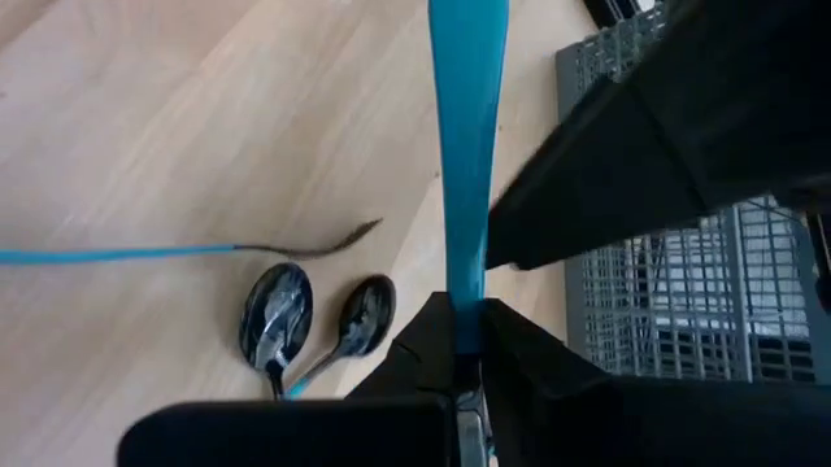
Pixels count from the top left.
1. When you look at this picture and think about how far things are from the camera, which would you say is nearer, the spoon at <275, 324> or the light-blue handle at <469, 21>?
The light-blue handle is the nearer one.
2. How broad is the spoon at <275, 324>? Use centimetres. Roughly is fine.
It's about 3 cm across.
